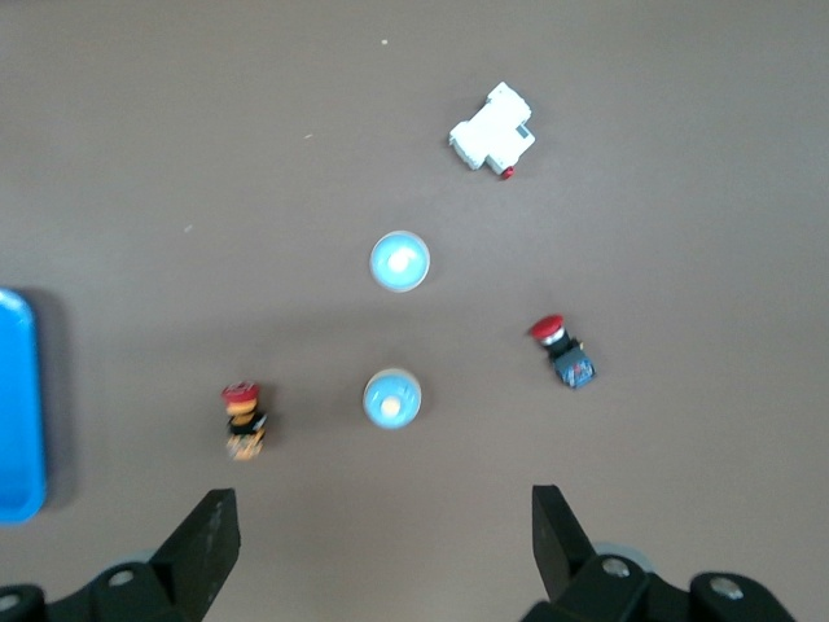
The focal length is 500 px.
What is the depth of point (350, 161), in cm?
54.1
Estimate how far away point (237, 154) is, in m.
0.541
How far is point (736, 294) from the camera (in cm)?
55.2
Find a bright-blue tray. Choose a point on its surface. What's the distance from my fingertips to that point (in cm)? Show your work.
Where the fingertips would meet: pixel (384, 495), depth ≈ 16.4 cm
Bright-blue tray: pixel (21, 426), depth ≈ 57.6 cm
Forward = object depth - fingertip depth = 57.6 - 16.4 = 41.2 cm
Right of the fingertips ≈ -44.9 cm
Down from the fingertips ≈ 7.2 cm
Straight-line distance = √(forward² + right² + down²) = √(41.2² + (-44.9)² + 7.2²) = 61.4 cm
